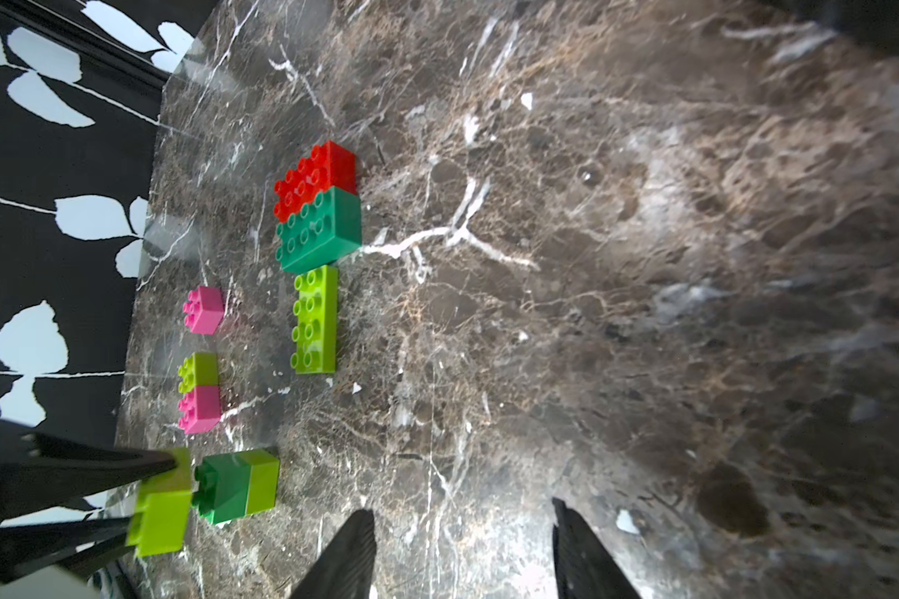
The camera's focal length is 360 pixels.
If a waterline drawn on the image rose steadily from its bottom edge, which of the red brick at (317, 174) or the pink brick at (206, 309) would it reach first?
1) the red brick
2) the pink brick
2)

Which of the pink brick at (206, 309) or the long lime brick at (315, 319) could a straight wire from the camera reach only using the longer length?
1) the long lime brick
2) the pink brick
2)

